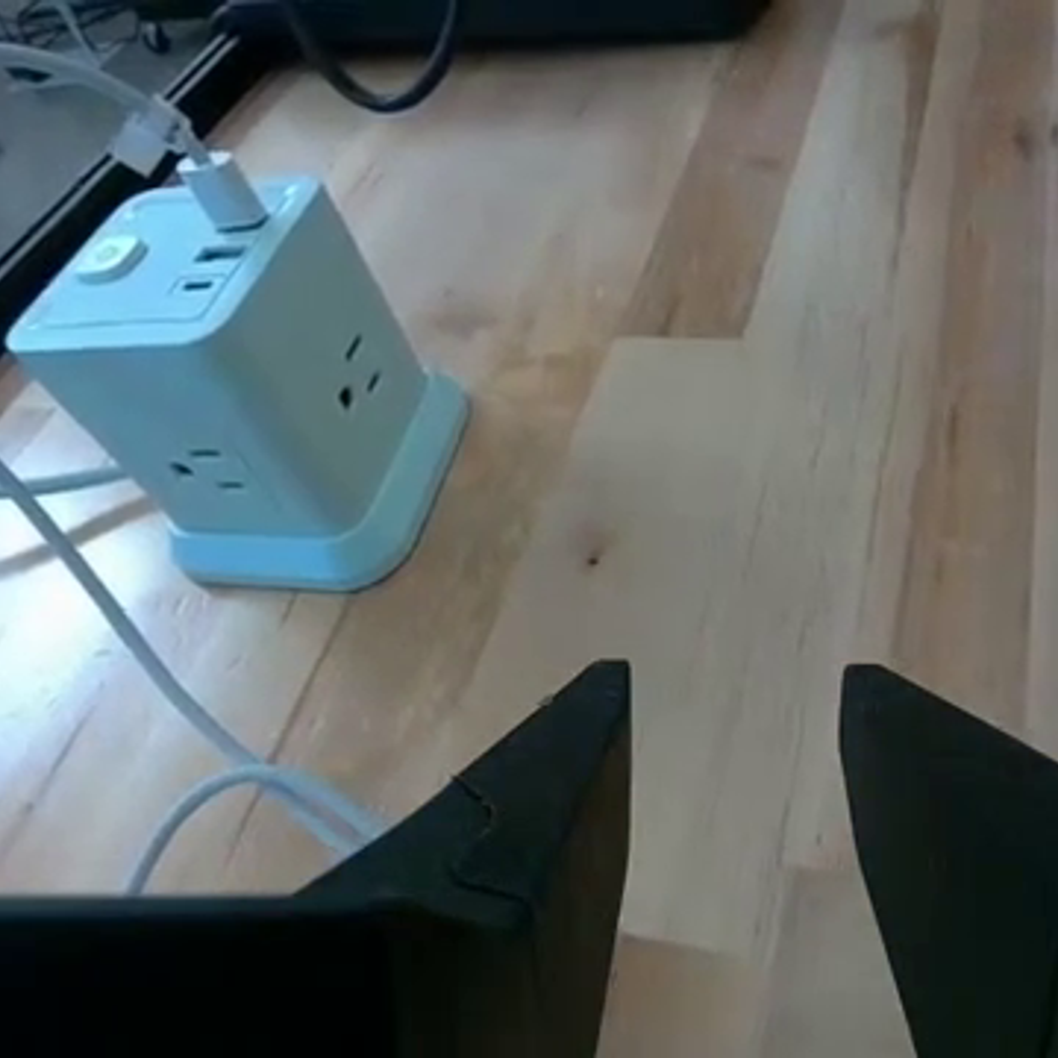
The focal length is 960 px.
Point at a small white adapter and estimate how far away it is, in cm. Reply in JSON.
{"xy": [213, 342], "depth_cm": 21.4}
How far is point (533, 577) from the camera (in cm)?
26.0
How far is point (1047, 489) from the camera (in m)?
0.242
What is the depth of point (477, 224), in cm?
37.8
